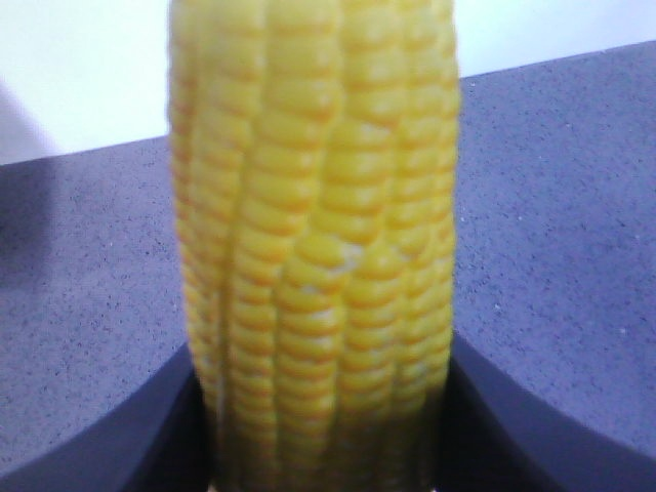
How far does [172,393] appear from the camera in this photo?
0.291ft

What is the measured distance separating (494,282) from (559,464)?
38.6cm

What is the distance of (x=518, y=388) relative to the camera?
86 millimetres

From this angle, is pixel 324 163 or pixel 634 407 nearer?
pixel 324 163

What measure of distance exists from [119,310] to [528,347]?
35.4cm

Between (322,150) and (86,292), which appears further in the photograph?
(86,292)

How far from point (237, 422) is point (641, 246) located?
0.44m

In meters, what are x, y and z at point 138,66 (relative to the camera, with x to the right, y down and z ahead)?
(-0.158, -0.144, 0.464)

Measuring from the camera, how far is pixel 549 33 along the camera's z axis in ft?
1.64

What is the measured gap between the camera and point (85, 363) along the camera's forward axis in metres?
0.45

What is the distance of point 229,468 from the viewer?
99 mm

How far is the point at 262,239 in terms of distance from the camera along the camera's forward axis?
3.12 inches

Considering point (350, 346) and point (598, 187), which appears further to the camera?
point (598, 187)

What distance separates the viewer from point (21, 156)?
1.820 ft

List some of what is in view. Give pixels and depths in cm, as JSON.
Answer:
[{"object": "corn cob", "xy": [319, 236], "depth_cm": 7.8}]

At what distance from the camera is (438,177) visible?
82mm

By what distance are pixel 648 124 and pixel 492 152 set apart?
0.14 metres

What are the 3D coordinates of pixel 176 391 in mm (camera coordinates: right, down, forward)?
(-24, 29, 89)
